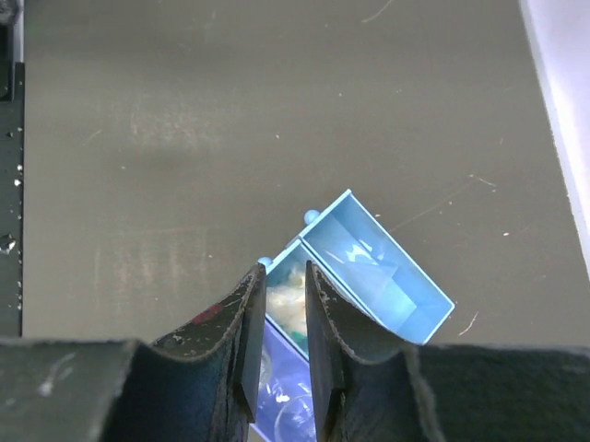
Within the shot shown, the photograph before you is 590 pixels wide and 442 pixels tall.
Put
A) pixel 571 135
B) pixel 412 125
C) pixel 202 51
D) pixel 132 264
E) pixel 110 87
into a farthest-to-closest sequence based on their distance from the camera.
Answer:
pixel 571 135 > pixel 412 125 > pixel 202 51 > pixel 110 87 > pixel 132 264

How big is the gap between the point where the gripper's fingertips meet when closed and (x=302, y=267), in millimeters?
257

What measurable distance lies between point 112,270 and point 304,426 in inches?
10.05

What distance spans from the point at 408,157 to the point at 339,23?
213mm

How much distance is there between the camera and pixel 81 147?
15.96 inches

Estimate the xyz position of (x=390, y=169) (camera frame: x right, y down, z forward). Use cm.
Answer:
(12.5, -7.1, 47.5)

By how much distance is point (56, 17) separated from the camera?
1.403 ft

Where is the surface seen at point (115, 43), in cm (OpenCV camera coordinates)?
(-21.9, -22.0, 43.6)

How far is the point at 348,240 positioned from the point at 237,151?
0.568 feet

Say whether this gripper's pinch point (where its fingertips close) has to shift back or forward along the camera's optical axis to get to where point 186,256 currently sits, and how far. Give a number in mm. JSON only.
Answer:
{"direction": "forward", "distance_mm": 256}

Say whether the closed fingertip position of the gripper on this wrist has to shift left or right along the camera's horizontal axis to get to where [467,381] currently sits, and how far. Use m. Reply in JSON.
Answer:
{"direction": "right", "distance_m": 0.019}

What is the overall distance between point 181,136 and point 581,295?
57.5 cm

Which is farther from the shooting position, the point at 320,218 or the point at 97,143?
the point at 97,143

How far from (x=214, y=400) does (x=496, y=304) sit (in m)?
0.500

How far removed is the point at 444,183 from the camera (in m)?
0.487

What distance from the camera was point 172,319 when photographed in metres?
0.390

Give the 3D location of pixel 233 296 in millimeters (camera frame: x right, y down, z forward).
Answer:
(-18, 22, 108)

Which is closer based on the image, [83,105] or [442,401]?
[442,401]

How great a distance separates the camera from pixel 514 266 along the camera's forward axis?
48.4cm

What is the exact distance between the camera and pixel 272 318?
364mm

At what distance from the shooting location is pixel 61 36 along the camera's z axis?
0.425m

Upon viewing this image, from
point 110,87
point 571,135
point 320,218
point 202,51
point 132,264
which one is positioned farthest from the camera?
point 571,135

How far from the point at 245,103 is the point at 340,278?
0.809 feet

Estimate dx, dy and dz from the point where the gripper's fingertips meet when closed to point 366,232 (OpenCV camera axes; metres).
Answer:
(0.084, -0.011, 0.259)

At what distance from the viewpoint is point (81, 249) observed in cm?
38.6

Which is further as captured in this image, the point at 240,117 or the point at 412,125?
the point at 412,125

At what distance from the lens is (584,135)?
1.697 feet
